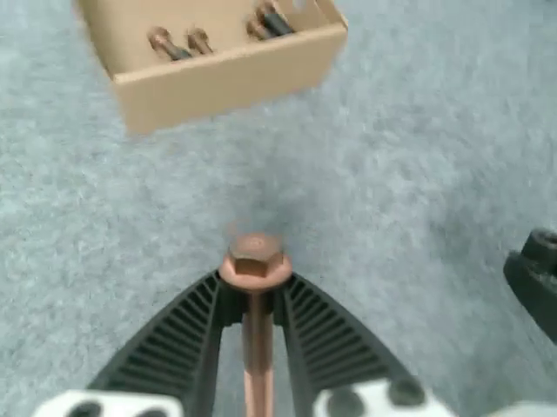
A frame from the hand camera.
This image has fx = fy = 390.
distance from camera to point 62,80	33.7 cm
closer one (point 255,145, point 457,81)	Point 255,145
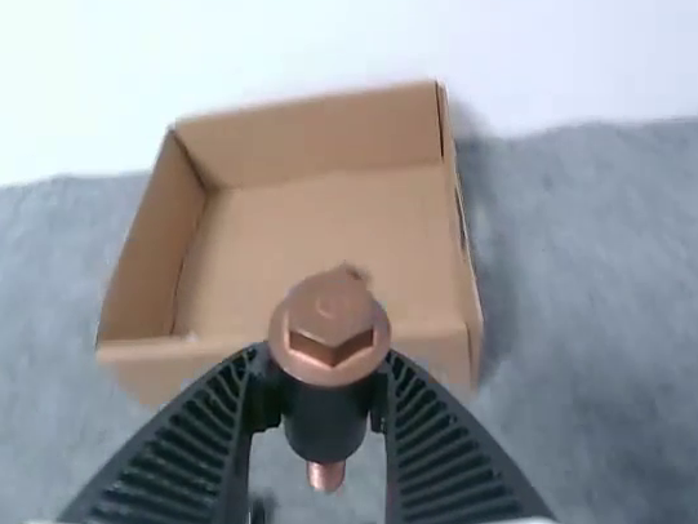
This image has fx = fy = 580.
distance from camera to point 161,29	40.8 cm
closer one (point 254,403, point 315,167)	Point 254,403
